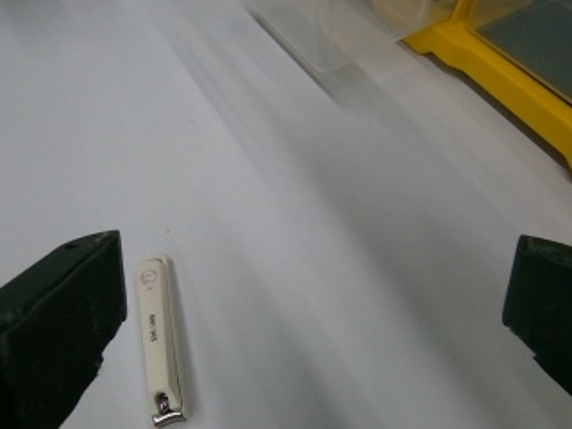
(1) For my depth test, please say which of the point at column 174, row 24 and the point at column 528, row 233 is the farther object.
Solution: point at column 174, row 24
(2) For my depth test, please say which of the point at column 111, row 390 and the point at column 535, row 100 is the farther object.
Solution: point at column 535, row 100
(3) For my depth test, please say which of the point at column 542, row 331 and the point at column 81, row 111 is the farther object.
Solution: point at column 81, row 111
(4) what depth is the point at column 261, row 24 at
Give it in millimeters.
Solution: 275
(5) How far would I have to move to get from the point at column 528, row 233 to the point at column 81, row 111 in a straight line (millimeters)?
Solution: 255
